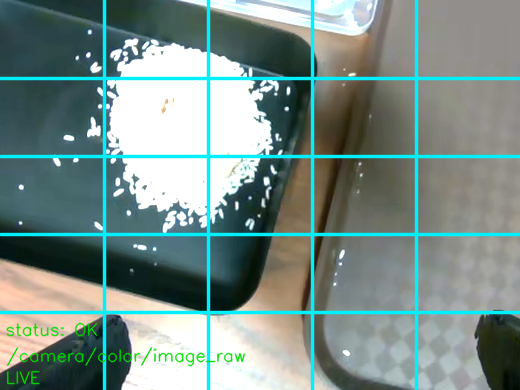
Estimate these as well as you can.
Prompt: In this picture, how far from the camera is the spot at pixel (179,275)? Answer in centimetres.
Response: It's roughly 25.9 cm from the lens.

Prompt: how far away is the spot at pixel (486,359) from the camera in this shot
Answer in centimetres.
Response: Its depth is about 8.8 cm.

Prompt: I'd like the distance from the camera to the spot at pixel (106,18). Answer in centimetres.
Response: About 29.5 cm.

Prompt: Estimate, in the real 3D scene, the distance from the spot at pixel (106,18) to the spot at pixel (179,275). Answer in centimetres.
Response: About 19.7 cm.

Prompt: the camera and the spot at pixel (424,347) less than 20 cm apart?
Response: No

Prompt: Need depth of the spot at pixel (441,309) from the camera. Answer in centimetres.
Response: It's about 25.0 cm away.

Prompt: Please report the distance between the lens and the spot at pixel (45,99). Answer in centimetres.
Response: 28.7 cm, roughly.

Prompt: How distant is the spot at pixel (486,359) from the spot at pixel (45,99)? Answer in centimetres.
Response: The distance is about 30.6 cm.

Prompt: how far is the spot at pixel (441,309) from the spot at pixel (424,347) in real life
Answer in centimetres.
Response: It comes to 2.9 cm.

